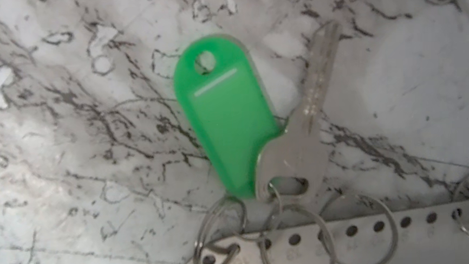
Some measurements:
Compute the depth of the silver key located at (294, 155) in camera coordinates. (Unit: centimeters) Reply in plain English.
The range from the camera to the silver key located at (294, 155) is 11.3 cm.
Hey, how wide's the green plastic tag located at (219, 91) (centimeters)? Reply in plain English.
In reality, the green plastic tag located at (219, 91) is 2.3 cm wide.
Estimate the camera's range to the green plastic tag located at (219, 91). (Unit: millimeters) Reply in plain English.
In camera coordinates, the green plastic tag located at (219, 91) has a depth of 103 mm.
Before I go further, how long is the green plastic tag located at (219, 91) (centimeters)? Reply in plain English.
Along its longest axis, the green plastic tag located at (219, 91) measures 3.9 cm.
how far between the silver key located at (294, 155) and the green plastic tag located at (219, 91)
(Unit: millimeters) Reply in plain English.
Measured point to point, the silver key located at (294, 155) and the green plastic tag located at (219, 91) are 32 mm apart.
